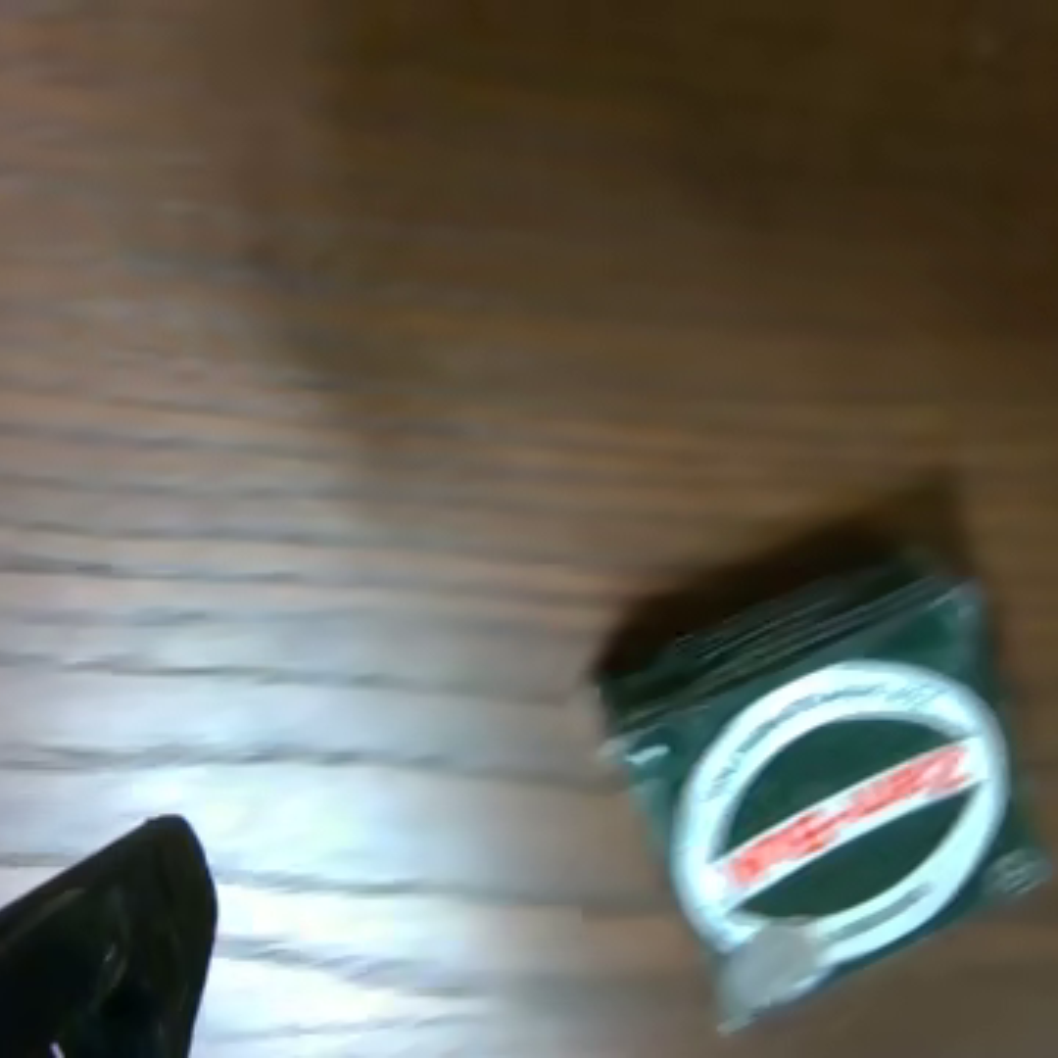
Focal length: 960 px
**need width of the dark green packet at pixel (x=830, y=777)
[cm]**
approximately 6.0 cm

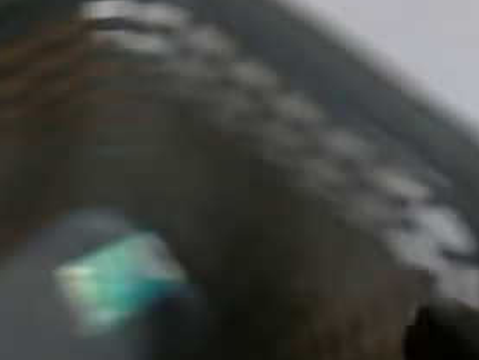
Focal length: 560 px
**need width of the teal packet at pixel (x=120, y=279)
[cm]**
approximately 6.2 cm

